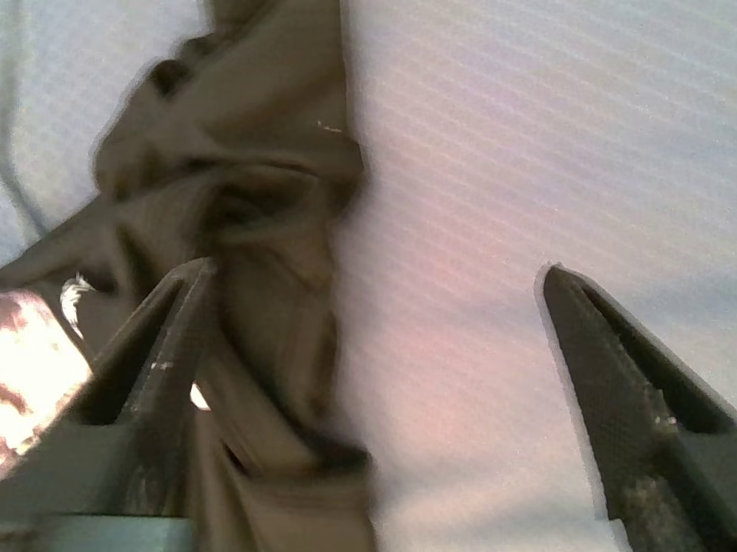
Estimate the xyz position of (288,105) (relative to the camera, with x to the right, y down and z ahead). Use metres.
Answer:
(-0.029, -0.062, 0.178)

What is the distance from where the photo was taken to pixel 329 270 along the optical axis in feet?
0.635

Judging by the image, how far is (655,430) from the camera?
0.259 ft

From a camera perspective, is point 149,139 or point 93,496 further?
point 149,139

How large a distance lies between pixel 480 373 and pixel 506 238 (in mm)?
60

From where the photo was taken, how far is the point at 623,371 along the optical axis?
8.8 cm

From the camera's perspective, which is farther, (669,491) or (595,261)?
(595,261)

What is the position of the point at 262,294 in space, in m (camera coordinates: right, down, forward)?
(-0.041, 0.007, 0.190)

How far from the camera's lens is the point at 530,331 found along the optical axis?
8.21 inches

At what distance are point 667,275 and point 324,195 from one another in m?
0.135

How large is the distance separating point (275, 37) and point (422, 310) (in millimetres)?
121

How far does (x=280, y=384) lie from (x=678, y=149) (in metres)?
0.173

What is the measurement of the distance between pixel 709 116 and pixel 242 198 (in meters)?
0.170

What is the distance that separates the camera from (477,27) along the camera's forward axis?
0.189 meters

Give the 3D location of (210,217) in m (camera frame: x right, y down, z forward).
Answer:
(-0.058, -0.021, 0.178)

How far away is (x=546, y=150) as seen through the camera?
0.194 metres

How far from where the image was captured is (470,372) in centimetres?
21.8

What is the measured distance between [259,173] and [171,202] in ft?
0.108

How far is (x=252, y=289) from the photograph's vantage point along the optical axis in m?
0.190

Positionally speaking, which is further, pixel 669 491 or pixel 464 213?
pixel 464 213

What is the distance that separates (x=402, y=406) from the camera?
0.744 ft
